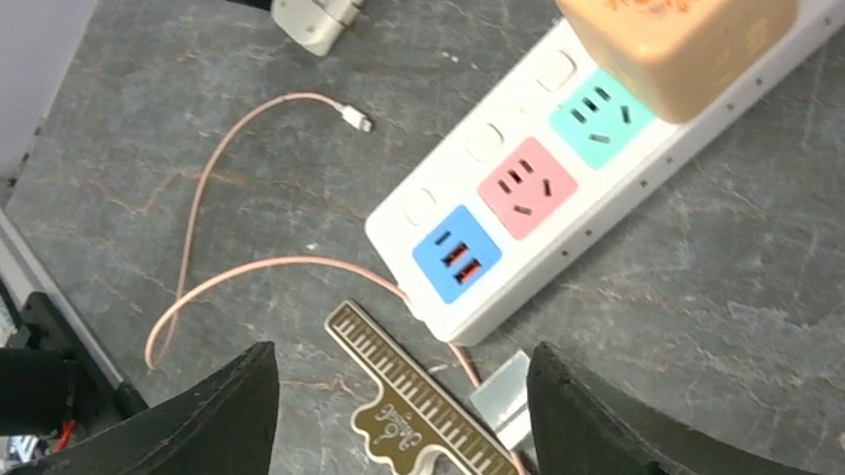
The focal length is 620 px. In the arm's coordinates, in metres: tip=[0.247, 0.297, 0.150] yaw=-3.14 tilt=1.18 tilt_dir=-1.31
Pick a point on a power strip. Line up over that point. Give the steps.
Power strip: at (522, 183)
Spot straight below the gripper: (578, 384)
Gap right in the picture ≈ -0.010 m
Gap up in the picture ≈ 0.083 m
Picture right, in the arm's axes = (cos(yaw), sin(yaw)) = (cos(-3.14), sin(-3.14)) = (-1.000, -0.002)
Picture up, in the arm's axes = (-sin(yaw), cos(yaw)) = (0.002, -1.000)
Move = gap right × picture right + gap up × picture up = -0.010 × (-1.000, -0.002) + 0.083 × (0.002, -1.000) = (0.010, -0.083) m
Target = tip + move = (0.247, 0.297) + (0.010, -0.083) = (0.257, 0.214) m
Distance to move = √(0.010² + (-0.083)²) = 0.084 m
Lined up before moving (within 0.02 m)? 0.084 ≥ 0.02, so no
